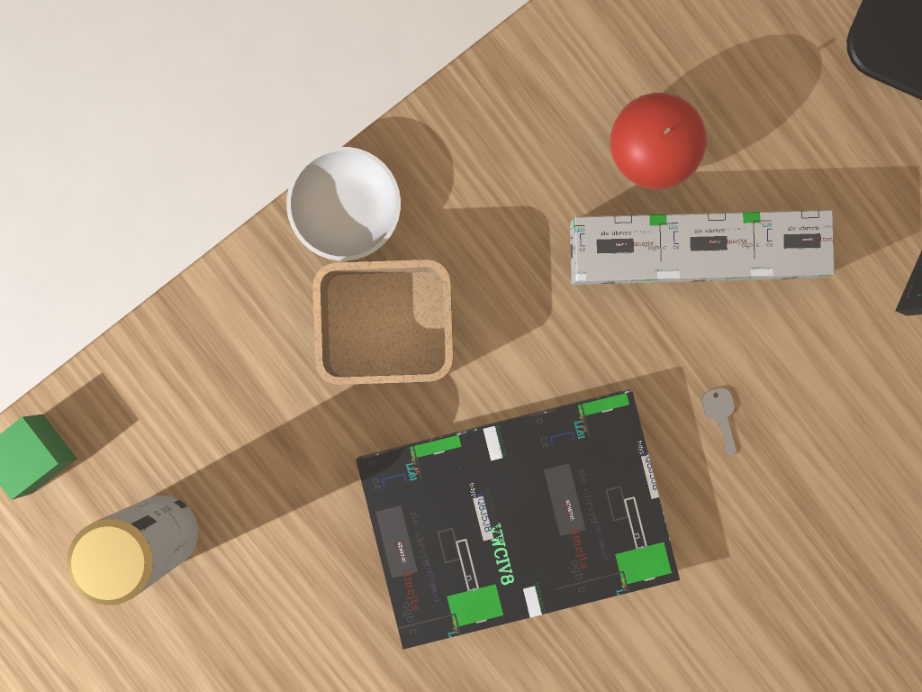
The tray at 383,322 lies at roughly 0.849 metres from the camera.
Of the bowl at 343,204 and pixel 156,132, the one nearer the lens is the bowl at 343,204.
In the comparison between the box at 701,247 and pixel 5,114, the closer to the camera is the box at 701,247.
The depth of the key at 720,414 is 0.848 metres.
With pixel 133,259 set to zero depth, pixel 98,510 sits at -0.823 metres.
